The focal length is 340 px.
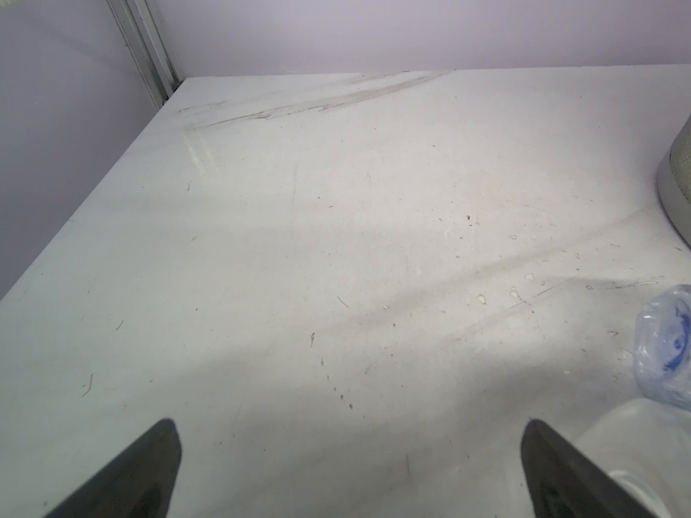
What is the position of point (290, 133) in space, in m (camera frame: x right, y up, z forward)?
(-0.051, 0.110, 0.313)

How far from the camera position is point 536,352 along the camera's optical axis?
0.17 metres

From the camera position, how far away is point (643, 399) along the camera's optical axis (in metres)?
0.15

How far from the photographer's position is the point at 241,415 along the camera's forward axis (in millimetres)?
165

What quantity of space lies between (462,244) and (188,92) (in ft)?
1.14

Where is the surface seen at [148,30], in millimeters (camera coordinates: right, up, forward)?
(-219, 240, 375)

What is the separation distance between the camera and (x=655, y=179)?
9.27 inches

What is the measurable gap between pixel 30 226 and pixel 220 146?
150 millimetres

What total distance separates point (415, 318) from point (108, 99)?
357 millimetres

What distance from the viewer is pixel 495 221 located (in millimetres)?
224

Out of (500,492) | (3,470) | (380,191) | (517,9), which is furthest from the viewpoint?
(517,9)

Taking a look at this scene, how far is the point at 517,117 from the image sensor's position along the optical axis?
0.980 feet

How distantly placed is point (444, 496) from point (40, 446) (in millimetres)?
185

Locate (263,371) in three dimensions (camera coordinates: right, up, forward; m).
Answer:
(-0.042, -0.054, 0.177)

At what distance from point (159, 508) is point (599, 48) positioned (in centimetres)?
50.2

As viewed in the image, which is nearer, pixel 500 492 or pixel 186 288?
pixel 500 492

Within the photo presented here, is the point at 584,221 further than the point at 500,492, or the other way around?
the point at 584,221

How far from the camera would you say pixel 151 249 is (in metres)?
0.24

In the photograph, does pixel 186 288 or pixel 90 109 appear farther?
pixel 90 109

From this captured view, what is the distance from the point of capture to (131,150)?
32.0 cm

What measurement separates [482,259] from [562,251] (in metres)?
0.05

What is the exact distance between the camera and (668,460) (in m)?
0.14

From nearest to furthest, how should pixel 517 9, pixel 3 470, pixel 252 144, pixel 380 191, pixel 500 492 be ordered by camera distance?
pixel 500 492 < pixel 3 470 < pixel 380 191 < pixel 252 144 < pixel 517 9
